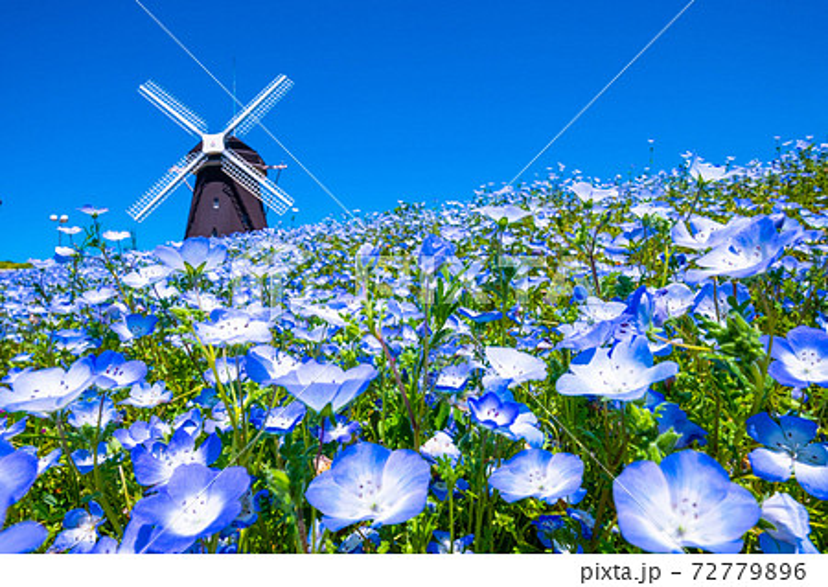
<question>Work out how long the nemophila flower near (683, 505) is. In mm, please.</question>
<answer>28</answer>
